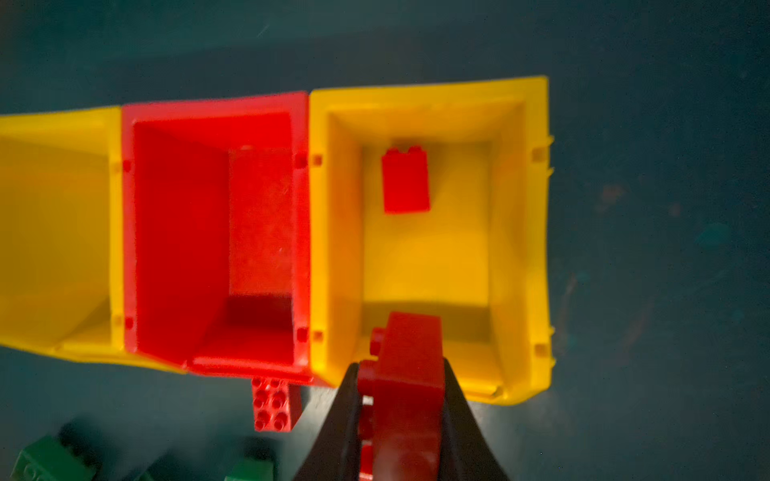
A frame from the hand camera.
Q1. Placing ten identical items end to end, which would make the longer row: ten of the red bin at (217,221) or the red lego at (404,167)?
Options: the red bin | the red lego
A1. the red bin

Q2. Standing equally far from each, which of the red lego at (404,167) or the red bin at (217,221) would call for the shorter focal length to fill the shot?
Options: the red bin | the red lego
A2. the red bin

